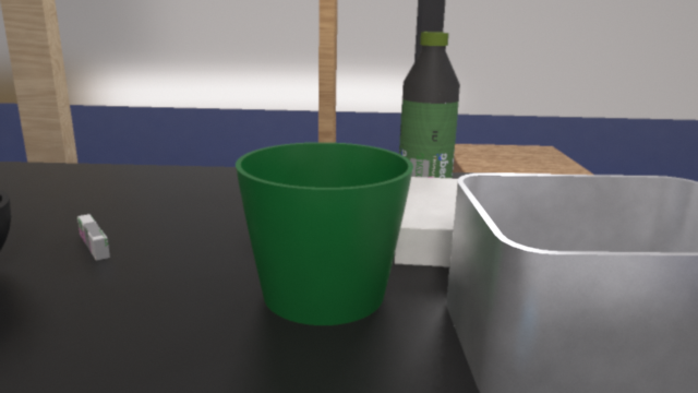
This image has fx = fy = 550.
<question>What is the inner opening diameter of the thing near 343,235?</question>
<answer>11.3 cm</answer>
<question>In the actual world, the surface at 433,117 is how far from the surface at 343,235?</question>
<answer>29.5 cm</answer>
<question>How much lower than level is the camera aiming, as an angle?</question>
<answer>19 degrees</answer>
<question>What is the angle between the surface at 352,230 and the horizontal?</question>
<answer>82 degrees</answer>
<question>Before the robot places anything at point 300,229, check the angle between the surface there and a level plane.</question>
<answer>82 degrees</answer>
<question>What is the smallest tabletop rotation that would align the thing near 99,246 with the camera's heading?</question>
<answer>36 degrees</answer>
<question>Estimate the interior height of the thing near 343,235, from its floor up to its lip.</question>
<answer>9.7 cm</answer>
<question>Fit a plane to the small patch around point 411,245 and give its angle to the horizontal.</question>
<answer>90 degrees</answer>
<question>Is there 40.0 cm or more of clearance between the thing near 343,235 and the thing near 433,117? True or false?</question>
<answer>False</answer>
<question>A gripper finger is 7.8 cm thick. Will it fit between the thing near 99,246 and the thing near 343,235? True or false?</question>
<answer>True</answer>
